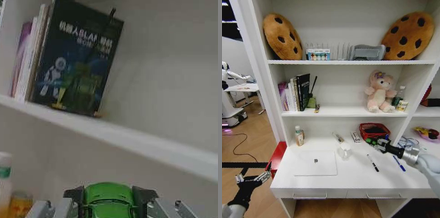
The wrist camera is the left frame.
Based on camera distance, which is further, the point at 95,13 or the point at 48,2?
the point at 48,2

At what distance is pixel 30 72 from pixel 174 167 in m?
0.408

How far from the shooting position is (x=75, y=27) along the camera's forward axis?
27.91 inches

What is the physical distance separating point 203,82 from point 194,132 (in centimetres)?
10.0

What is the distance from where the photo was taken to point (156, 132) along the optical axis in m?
0.637

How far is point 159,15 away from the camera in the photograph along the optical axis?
2.264ft

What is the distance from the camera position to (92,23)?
727 millimetres

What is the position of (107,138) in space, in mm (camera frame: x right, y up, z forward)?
(-2, -41, 396)

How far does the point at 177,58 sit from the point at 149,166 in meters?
0.240

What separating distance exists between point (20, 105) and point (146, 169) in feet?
1.005

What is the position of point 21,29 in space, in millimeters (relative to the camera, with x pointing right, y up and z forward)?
(-241, 218, 797)

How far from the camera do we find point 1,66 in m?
0.776

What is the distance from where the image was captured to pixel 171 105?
622 mm

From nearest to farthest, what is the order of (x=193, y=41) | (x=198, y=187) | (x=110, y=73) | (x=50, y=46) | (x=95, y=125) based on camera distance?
(x=95, y=125) → (x=198, y=187) → (x=193, y=41) → (x=50, y=46) → (x=110, y=73)

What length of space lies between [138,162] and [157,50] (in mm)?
258

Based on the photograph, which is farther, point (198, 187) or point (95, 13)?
point (95, 13)

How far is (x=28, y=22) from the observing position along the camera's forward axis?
78.2 centimetres

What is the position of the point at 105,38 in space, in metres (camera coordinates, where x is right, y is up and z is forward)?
(-0.010, 0.178, 0.748)

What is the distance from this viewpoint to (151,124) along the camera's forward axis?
25.66 inches

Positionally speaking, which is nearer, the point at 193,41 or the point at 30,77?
the point at 193,41

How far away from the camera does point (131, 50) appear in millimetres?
737

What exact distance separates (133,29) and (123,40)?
37 mm

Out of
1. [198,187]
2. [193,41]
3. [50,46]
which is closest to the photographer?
[198,187]
